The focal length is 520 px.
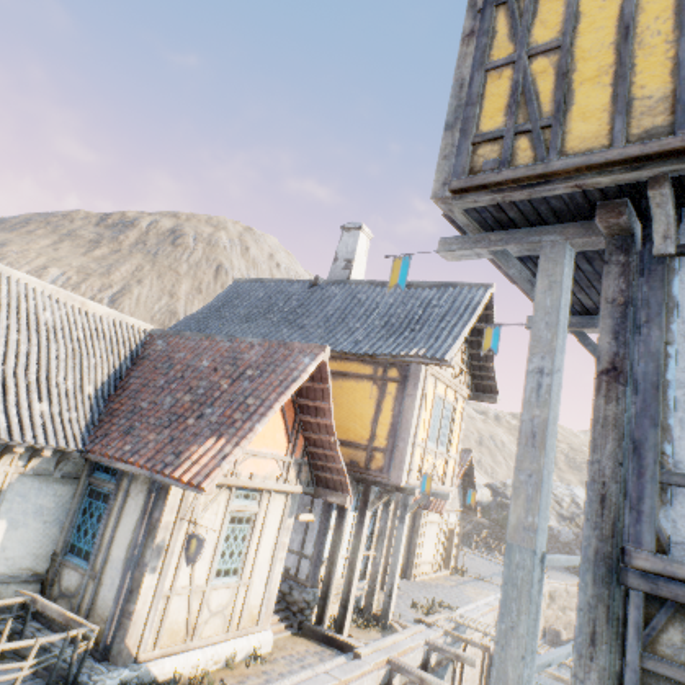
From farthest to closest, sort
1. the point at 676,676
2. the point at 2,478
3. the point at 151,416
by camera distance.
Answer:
1. the point at 151,416
2. the point at 2,478
3. the point at 676,676

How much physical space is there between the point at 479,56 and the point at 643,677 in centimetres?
559

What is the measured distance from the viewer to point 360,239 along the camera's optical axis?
18.7m

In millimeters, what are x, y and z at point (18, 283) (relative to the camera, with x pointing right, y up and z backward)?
(-6707, 1264, -10841)

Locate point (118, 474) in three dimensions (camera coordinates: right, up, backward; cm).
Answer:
(-411, -238, -989)

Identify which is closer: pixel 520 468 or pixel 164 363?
pixel 520 468

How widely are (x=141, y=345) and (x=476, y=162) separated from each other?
414 inches

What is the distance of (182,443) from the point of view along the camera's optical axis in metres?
9.39

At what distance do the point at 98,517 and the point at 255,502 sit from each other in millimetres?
3014

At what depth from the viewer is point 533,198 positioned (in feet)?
15.9

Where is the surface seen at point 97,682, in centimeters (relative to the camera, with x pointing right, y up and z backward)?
(-367, -504, -832)

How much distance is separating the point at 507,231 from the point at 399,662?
11221mm

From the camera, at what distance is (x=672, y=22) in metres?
4.17

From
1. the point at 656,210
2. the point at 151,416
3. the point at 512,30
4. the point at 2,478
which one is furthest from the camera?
the point at 151,416

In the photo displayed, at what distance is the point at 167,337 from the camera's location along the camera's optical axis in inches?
527

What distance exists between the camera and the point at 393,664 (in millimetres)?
12802

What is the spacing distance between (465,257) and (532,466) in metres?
2.44

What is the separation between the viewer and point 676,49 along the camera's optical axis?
4083mm

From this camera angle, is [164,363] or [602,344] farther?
[164,363]

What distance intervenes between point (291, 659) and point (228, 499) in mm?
4052

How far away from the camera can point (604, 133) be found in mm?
4273

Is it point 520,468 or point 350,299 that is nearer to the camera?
point 520,468

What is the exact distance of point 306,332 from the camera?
15.7m
